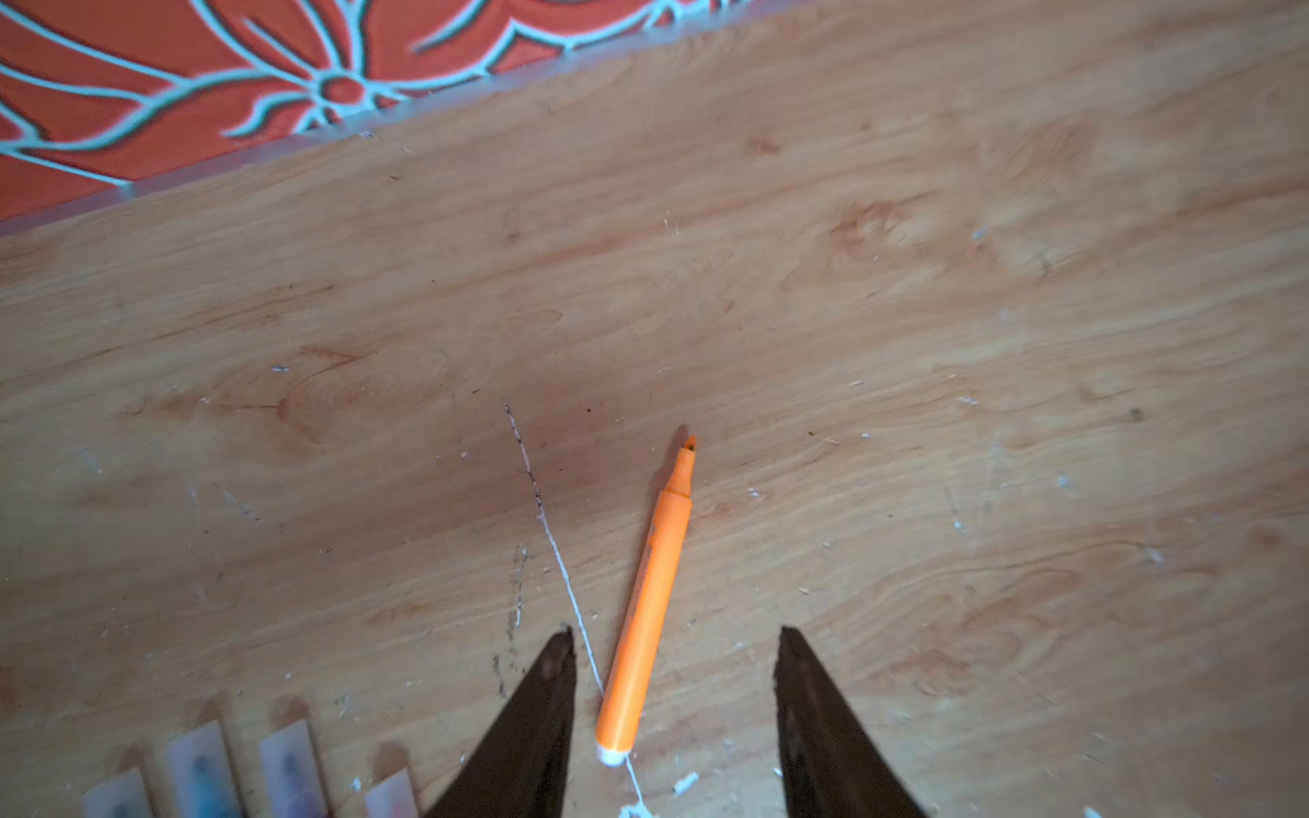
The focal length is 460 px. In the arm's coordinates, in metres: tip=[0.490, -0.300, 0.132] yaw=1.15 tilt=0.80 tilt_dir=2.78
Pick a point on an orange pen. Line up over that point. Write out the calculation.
Orange pen: pixel (645, 615)
Spot straight below the gripper: (675, 607)
Error right in the picture ≈ -0.012 m
Error up in the picture ≈ -0.002 m
Picture right, in the arm's axes = (cos(yaw), sin(yaw)) = (cos(1.15), sin(1.15)) = (0.408, 0.913)
Picture up, in the arm's axes = (-sin(yaw), cos(yaw)) = (-0.913, 0.408)
Move = error right × picture right + error up × picture up = -0.012 × (0.408, 0.913) + (-0.002) × (-0.913, 0.408) = (-0.003, -0.012) m
New position = tip + move = (0.490, -0.300) + (-0.003, -0.012) = (0.487, -0.312) m
Distance to move = √((-0.003)² + (-0.012)²) = 0.012 m
Lined up before the move (within 0.02 m)? 0.012 < 0.02, so yes
